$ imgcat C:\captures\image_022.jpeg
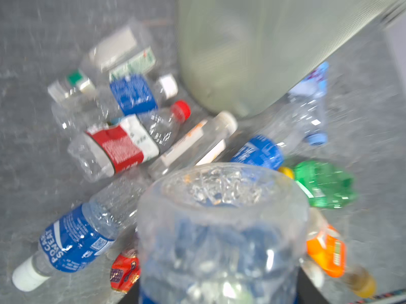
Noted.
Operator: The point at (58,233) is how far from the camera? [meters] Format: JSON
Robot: {"estimate_m": 0.203}
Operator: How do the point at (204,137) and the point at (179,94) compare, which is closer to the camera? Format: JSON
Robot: {"estimate": "point at (204,137)"}
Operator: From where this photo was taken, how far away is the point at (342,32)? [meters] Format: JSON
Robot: {"estimate_m": 0.137}
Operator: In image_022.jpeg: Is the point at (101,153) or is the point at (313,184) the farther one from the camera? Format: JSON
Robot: {"estimate": "point at (313,184)"}
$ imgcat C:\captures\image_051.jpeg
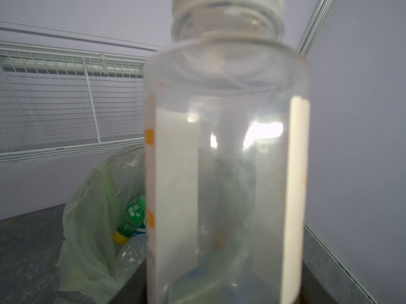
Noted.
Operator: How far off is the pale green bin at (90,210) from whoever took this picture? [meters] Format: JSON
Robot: {"estimate_m": 0.290}
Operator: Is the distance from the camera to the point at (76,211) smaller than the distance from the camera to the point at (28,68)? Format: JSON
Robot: {"estimate": true}
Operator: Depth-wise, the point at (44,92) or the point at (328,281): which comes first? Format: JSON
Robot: {"estimate": "point at (328,281)"}
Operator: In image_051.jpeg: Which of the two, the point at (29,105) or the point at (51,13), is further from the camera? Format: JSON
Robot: {"estimate": "point at (29,105)"}
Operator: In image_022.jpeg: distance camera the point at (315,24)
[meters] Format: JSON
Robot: {"estimate_m": 0.128}
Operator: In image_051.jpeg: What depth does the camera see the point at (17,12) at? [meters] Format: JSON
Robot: {"estimate_m": 0.293}
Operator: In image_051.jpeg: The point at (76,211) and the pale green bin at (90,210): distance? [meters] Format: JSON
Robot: {"estimate_m": 0.056}
